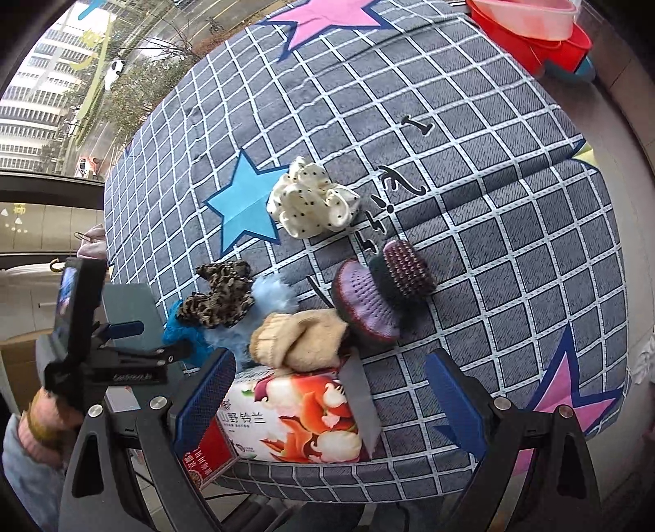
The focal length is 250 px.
[request] Where in the image do you see the cream dotted scrunchie, and how far from the camera (in centimetres)?
[reply] 316,195, 18.7 centimetres
[request] Find the distance between the folded beige sock and the camera. [centimetres]
[reply] 17.7
